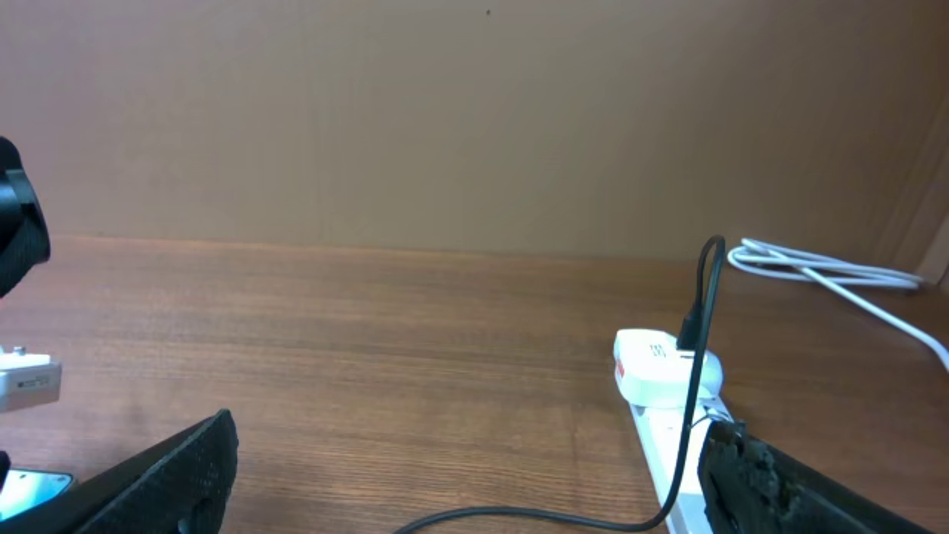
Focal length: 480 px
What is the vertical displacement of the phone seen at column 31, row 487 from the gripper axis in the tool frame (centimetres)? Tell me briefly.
Estimate: 17.4 centimetres down.
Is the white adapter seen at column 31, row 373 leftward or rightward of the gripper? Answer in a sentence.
That's left.
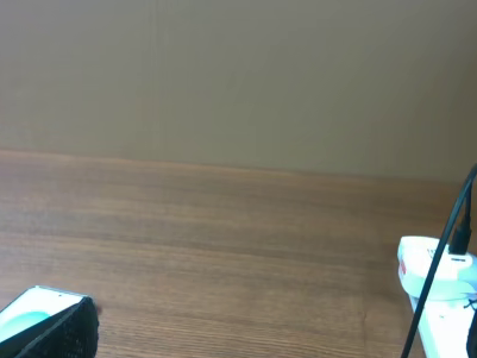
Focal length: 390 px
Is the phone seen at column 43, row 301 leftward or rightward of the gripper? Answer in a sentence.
That's left.
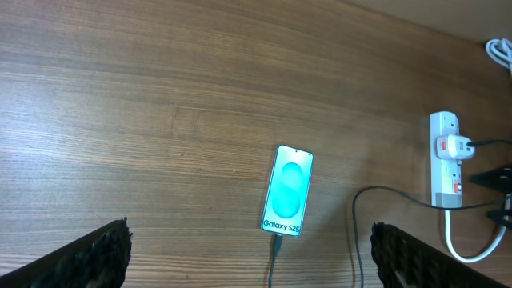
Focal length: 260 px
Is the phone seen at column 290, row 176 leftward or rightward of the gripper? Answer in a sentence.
That's right.
